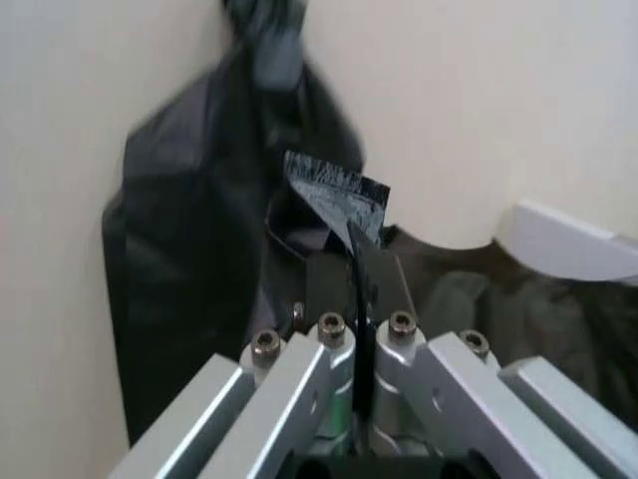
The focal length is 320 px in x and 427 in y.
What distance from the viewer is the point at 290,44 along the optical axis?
0.297 m

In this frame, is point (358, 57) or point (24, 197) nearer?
point (24, 197)

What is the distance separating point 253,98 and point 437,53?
28.2cm

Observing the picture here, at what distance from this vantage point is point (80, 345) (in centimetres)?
32.0

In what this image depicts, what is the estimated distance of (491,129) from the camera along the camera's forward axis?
1.793 ft

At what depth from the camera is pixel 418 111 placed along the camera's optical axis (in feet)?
1.492

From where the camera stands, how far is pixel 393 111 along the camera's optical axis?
1.420 ft

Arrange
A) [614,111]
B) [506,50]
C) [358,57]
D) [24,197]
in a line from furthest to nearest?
[614,111] > [506,50] > [358,57] > [24,197]

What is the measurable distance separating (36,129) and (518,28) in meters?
0.628

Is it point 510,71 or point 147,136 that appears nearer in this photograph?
point 147,136

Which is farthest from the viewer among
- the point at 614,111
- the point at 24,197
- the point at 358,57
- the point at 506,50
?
the point at 614,111

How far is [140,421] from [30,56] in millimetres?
264

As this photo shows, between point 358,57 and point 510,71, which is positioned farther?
point 510,71

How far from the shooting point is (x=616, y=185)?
87.8cm

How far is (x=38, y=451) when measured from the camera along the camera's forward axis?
0.330 metres

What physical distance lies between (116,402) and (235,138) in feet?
0.859

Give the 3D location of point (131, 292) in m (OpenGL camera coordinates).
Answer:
(-0.175, -0.035, -0.298)

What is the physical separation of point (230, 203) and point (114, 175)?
108 millimetres

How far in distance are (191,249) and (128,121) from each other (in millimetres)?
103

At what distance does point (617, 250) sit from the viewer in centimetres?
51.2

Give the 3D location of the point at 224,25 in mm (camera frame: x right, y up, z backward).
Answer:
(-89, 155, -304)

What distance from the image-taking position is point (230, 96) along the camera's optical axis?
0.288 m

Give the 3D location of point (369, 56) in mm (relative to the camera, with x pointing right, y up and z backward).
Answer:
(62, 170, -390)
